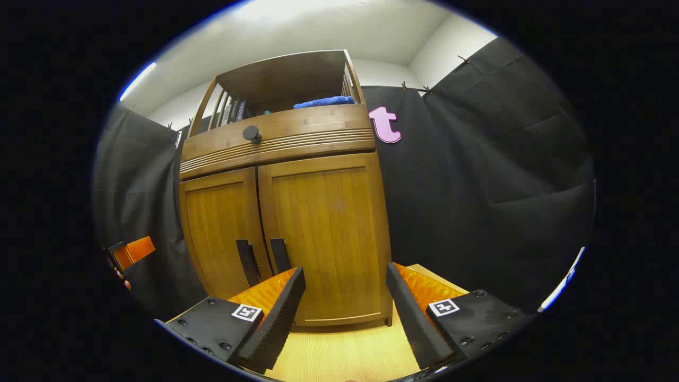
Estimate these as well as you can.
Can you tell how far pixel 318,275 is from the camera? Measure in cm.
Roughly 36.8 centimeters from the viewpoint.

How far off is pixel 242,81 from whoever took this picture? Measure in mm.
490 millimeters, roughly.

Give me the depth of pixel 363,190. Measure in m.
The depth is 0.384 meters.

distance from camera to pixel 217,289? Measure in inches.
Maybe 13.7 inches.

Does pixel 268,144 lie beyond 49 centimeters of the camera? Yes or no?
No

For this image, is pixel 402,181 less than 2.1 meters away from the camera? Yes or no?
Yes

